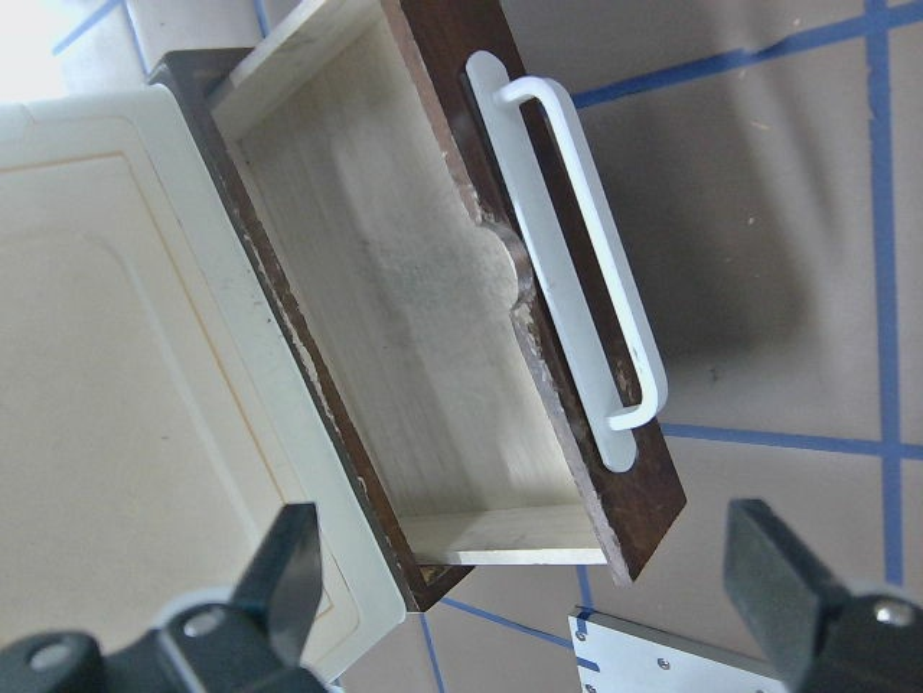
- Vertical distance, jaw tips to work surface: 30.3 cm
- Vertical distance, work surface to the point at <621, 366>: 14.8 cm
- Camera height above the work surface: 41.0 cm
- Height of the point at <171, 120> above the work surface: 21.1 cm
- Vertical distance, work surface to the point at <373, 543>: 21.2 cm
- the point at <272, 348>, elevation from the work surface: 21.5 cm
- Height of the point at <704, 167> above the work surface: 0.0 cm
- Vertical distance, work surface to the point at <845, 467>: 0.0 cm
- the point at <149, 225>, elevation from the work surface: 24.7 cm
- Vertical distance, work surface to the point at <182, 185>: 22.2 cm
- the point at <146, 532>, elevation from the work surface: 31.2 cm
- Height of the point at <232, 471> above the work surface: 26.4 cm
